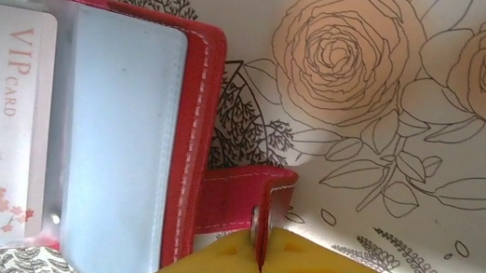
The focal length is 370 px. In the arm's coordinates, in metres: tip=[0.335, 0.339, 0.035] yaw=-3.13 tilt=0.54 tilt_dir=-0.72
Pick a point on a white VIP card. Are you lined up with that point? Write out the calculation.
White VIP card: at (1, 129)
Going straight down, the gripper lands at: (281, 224)
Error right in the image ≈ -0.078 m
Error up in the image ≈ 0.030 m
Image right, in the arm's axes = (cos(yaw), sin(yaw)) = (cos(-3.13), sin(-3.13)) = (-1.000, -0.012)
Image up, in the arm's axes = (-sin(yaw), cos(yaw)) = (0.012, -1.000)
Move = error right × image right + error up × image up = -0.078 × (-1.000, -0.012) + 0.030 × (0.012, -1.000) = (0.078, -0.029) m
New position = tip + move = (0.335, 0.339) + (0.078, -0.029) = (0.413, 0.310) m
Length of the move = √(0.078² + (-0.029)²) = 0.083 m
Lined up (within 0.02 m)? 0.083 ≥ 0.02, so no
